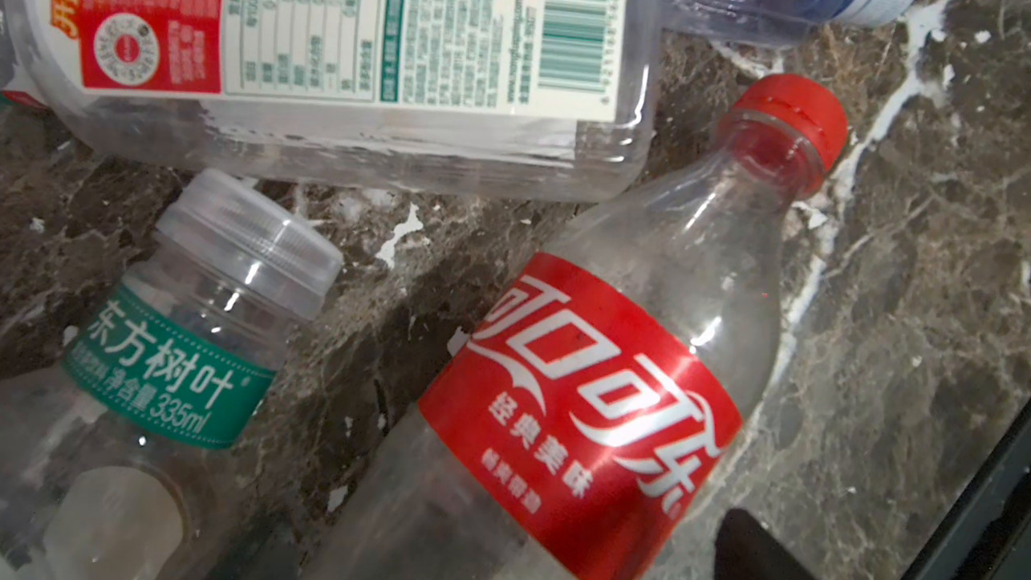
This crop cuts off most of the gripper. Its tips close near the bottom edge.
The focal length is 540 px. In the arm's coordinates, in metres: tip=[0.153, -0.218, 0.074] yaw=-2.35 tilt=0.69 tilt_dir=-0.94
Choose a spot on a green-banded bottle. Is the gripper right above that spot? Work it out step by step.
Green-banded bottle: at (166, 381)
Spot straight below the gripper: (493, 533)
Error right in the image: about -0.064 m
Error up in the image: about 0.025 m
Image right, in the arm's axes = (cos(yaw), sin(yaw)) = (cos(-2.35), sin(-2.35)) = (-0.703, -0.711)
Image up, in the arm's axes = (-sin(yaw), cos(yaw)) = (0.711, -0.703)
Move = error right * image right + error up * image up = -0.064 * (-0.703, -0.711) + 0.025 * (0.711, -0.703) = (0.063, 0.028) m
New position = tip + move = (0.153, -0.218) + (0.063, 0.028) = (0.216, -0.190) m
Length of the move = sqrt(0.063^2 + 0.028^2) = 0.069 m
Lined up (within 0.02 m)? 0.069 >= 0.02, so no
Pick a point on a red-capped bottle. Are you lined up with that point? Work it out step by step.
Red-capped bottle: at (580, 426)
Spot straight below the gripper: (493, 533)
Error right in the image: about 0.016 m
Error up in the image: about 0.018 m
Image right, in the arm's axes = (cos(yaw), sin(yaw)) = (cos(-2.35), sin(-2.35)) = (-0.703, -0.711)
Image up, in the arm's axes = (-sin(yaw), cos(yaw)) = (0.711, -0.703)
Move = error right * image right + error up * image up = 0.016 * (-0.703, -0.711) + 0.018 * (0.711, -0.703) = (0.002, -0.024) m
New position = tip + move = (0.153, -0.218) + (0.002, -0.024) = (0.155, -0.242) m
Length of the move = sqrt(0.002^2 + (-0.024)^2) = 0.024 m
Lined up (within 0.02 m)? 0.024 >= 0.02, so no
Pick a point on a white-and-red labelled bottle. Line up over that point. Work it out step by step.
White-and-red labelled bottle: at (328, 9)
Spot straight below the gripper: (493, 533)
Error right in the image: about -0.033 m
Error up in the image: about 0.092 m
Image right, in the arm's axes = (cos(yaw), sin(yaw)) = (cos(-2.35), sin(-2.35)) = (-0.703, -0.711)
Image up, in the arm's axes = (-sin(yaw), cos(yaw)) = (0.711, -0.703)
Move = error right * image right + error up * image up = -0.033 * (-0.703, -0.711) + 0.092 * (0.711, -0.703) = (0.089, -0.041) m
New position = tip + move = (0.153, -0.218) + (0.089, -0.041) = (0.242, -0.259) m
Length of the move = sqrt(0.089^2 + (-0.041)^2) = 0.098 m
Lined up before moving (within 0.02 m)? 0.098 >= 0.02, so no
